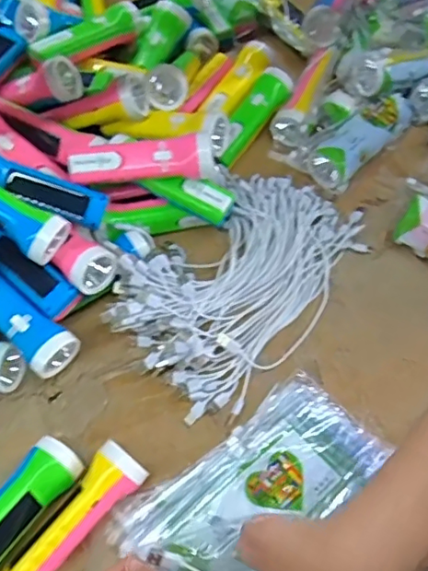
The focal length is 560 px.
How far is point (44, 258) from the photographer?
0.605m

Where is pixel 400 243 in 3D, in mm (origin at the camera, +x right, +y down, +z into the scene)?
(230, -51, 686)

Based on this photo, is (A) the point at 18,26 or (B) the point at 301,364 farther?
(A) the point at 18,26

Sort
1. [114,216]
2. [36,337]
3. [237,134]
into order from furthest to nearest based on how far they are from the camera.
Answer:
[237,134], [114,216], [36,337]

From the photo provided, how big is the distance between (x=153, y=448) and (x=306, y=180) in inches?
15.24

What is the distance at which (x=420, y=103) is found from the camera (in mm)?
763

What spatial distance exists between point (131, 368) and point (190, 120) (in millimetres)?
309

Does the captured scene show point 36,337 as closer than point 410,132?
Yes

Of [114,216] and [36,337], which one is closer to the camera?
[36,337]

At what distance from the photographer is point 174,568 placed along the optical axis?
17.93 inches

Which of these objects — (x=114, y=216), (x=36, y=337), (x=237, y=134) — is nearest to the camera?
(x=36, y=337)

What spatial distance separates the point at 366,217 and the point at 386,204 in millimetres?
35

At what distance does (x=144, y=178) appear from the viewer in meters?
0.654

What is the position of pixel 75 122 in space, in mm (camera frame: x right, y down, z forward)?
(-170, -200, 698)

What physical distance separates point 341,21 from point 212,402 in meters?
0.539

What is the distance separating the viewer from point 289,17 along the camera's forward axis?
2.800 ft

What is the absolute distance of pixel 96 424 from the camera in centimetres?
60.8

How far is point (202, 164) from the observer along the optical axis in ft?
2.062

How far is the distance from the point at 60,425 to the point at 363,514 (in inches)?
13.49

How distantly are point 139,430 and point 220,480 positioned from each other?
0.338 ft

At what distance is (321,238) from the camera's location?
0.678 meters

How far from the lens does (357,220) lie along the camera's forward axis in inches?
27.48

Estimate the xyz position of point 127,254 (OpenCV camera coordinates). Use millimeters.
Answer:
(-96, -34, 631)
